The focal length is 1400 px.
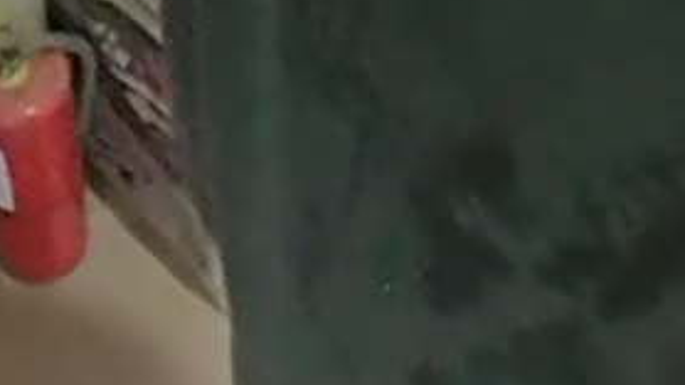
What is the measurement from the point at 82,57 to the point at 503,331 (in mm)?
1274

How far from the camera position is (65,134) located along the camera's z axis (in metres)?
1.507

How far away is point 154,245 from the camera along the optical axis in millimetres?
1739

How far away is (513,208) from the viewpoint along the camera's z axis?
280mm

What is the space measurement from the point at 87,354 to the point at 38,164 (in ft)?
1.340

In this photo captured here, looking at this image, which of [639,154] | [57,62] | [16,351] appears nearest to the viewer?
[639,154]

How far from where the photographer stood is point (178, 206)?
1.767m

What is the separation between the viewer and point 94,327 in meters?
1.865

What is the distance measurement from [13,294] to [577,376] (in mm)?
1628

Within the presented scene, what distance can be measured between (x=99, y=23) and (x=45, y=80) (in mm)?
84

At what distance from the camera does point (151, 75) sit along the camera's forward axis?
145.0 cm

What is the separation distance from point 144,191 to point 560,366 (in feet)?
4.821

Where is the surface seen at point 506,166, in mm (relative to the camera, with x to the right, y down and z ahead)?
(32, -5, 277)

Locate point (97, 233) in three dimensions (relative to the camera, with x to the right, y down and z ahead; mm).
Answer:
(-310, 52, 1761)

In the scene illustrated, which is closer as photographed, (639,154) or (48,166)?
(639,154)

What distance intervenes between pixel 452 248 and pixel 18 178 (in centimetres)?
127.7

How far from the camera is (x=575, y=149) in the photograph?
26.1 centimetres

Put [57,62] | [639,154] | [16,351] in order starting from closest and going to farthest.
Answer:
[639,154], [57,62], [16,351]

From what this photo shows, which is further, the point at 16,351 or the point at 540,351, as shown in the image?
the point at 16,351

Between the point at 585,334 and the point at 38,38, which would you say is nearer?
the point at 585,334

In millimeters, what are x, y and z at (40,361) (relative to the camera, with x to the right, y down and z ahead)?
(-397, 223, 1834)

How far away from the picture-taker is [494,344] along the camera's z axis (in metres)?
0.312

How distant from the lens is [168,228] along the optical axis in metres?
1.754
